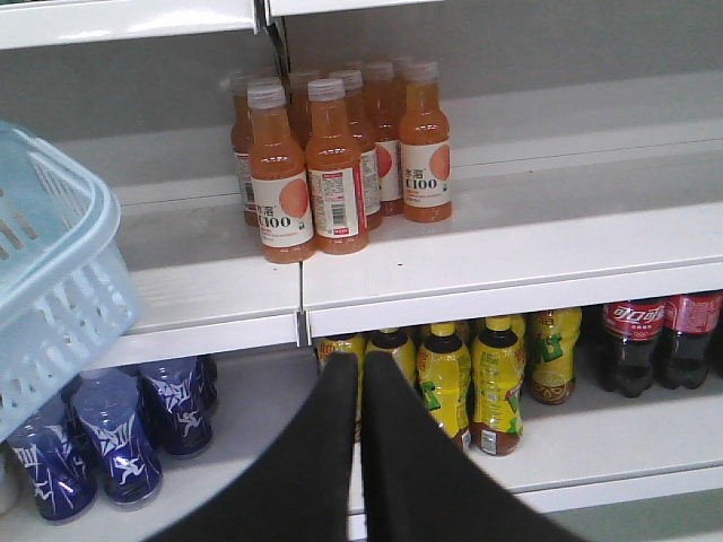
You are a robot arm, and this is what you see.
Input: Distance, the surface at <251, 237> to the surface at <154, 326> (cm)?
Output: 21.3 centimeters
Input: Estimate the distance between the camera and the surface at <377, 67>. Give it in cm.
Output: 70.8 centimeters
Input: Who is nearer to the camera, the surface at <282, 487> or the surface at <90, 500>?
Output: the surface at <282, 487>
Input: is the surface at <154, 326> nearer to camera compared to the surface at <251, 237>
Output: yes
